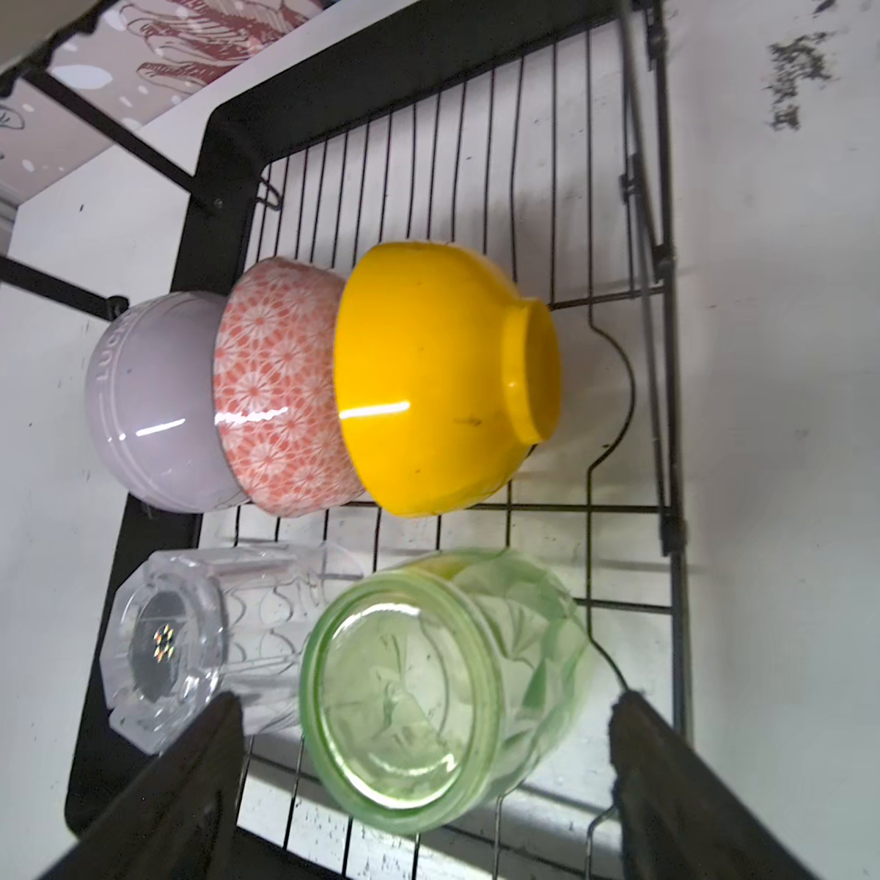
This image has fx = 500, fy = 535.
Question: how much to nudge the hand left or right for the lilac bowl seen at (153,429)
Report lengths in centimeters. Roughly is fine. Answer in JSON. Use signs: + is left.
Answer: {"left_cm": 12}

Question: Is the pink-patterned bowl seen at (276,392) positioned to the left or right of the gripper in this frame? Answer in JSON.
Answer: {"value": "left"}

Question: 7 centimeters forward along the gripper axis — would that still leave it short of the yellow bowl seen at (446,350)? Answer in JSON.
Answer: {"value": true}

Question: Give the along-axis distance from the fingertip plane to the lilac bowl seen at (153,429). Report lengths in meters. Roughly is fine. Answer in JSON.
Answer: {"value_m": 0.14}

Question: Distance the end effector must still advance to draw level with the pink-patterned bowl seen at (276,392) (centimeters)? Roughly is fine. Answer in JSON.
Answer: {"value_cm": 11}

